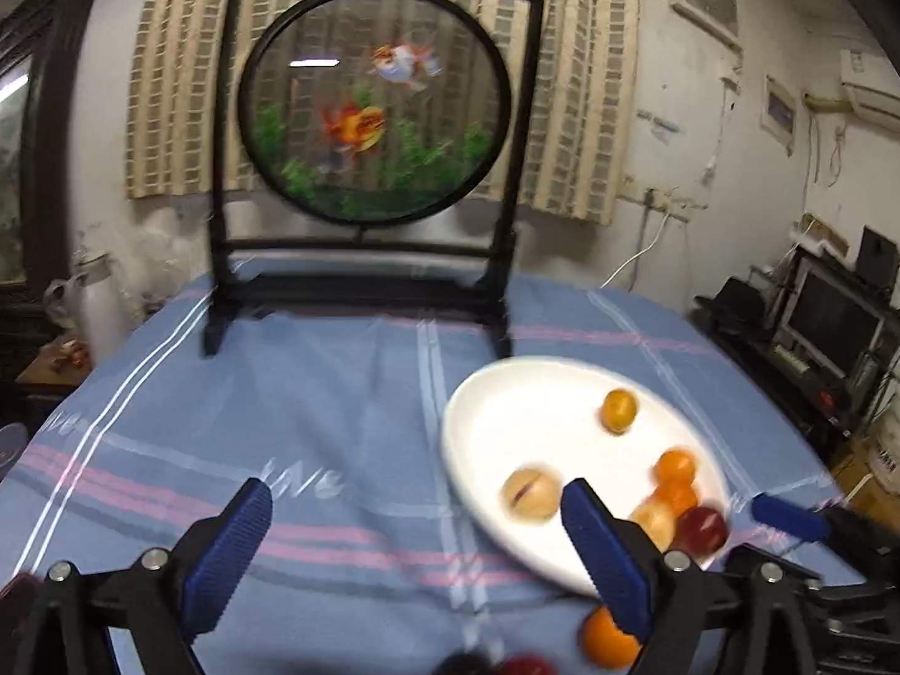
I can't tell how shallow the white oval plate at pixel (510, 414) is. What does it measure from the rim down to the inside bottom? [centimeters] 3.0
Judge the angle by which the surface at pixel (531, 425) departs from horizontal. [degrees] 4
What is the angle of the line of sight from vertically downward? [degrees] 62
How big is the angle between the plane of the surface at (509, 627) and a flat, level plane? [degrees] 0
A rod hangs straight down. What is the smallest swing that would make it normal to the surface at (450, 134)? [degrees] 89
